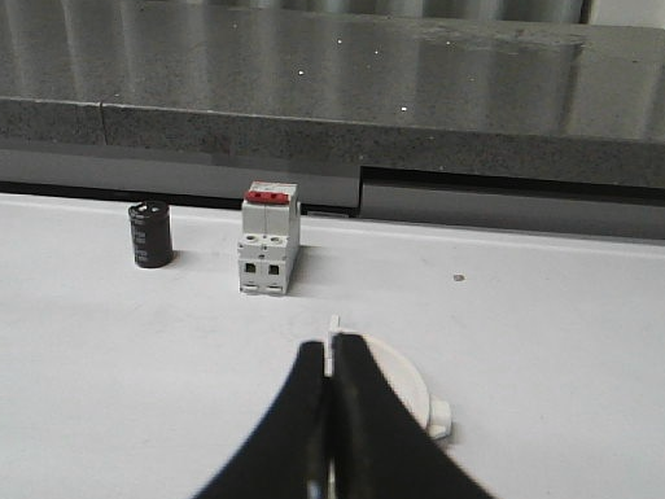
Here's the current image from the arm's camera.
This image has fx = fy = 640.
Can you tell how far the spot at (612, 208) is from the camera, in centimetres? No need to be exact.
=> 58 centimetres
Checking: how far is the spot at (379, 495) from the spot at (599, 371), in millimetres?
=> 393 millimetres
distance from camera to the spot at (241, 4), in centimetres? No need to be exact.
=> 114 centimetres
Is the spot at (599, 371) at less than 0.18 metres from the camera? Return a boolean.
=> false
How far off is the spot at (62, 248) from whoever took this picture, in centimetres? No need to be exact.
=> 53 centimetres
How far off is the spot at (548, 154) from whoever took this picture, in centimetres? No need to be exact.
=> 54 centimetres
